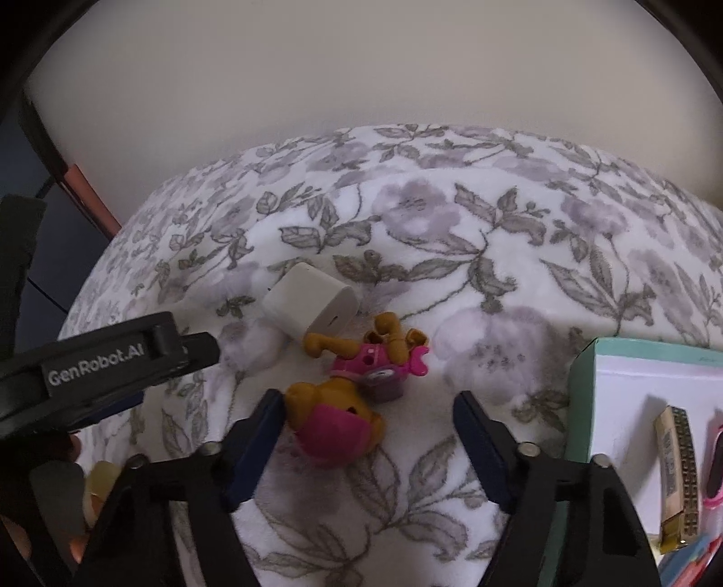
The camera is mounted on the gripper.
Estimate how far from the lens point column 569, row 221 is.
Close to 16.2 centimetres.
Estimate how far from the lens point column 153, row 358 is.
Close to 7.2 centimetres.
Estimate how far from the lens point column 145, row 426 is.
Close to 16.1 centimetres.
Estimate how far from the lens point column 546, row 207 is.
Close to 17.3 centimetres.
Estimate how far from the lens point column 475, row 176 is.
Close to 20.3 centimetres.
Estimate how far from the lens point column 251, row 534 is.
Close to 11.1 centimetres.
